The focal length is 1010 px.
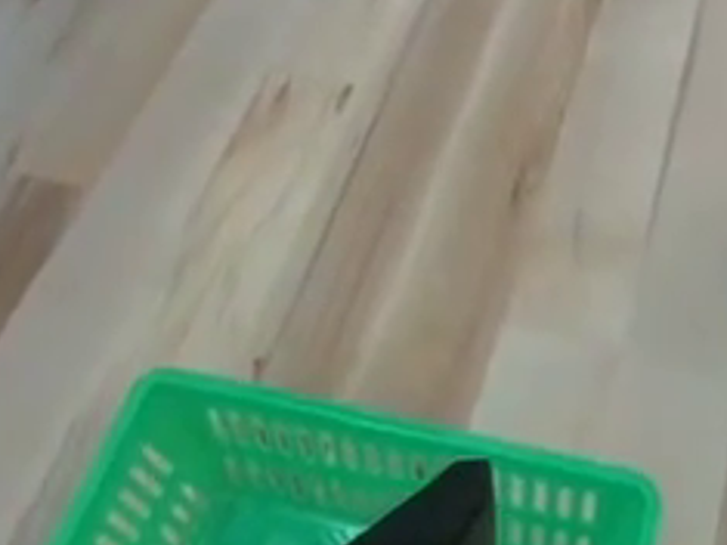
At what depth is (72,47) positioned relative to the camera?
481 millimetres

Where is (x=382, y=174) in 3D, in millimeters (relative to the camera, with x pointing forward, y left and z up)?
(414, -9, 39)

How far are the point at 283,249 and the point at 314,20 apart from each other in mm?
131

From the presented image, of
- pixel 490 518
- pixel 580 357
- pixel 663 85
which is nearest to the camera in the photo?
pixel 490 518

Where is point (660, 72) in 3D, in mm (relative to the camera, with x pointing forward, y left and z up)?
(428, -130, 88)

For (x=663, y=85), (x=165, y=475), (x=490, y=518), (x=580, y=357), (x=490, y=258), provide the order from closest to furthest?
(x=490, y=518), (x=165, y=475), (x=580, y=357), (x=490, y=258), (x=663, y=85)

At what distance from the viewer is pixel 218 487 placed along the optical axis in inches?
13.09

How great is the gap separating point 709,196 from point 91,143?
25.5cm

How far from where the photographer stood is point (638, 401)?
337 mm

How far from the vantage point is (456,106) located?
1.413ft

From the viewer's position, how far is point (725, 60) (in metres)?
0.427

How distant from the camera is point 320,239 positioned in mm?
398

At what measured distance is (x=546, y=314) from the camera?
1.194ft

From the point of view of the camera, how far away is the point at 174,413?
1.006ft

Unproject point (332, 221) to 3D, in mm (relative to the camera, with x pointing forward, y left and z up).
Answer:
(403, 10, 20)

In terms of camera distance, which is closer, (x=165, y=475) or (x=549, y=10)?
(x=165, y=475)

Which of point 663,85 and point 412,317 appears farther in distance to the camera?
point 663,85

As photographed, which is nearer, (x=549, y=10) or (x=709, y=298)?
(x=709, y=298)

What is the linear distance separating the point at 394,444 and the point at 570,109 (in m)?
0.197

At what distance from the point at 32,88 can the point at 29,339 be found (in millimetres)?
132

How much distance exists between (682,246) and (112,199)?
0.742 ft

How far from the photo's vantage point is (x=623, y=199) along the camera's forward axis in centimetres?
38.9

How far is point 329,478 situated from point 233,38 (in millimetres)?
236
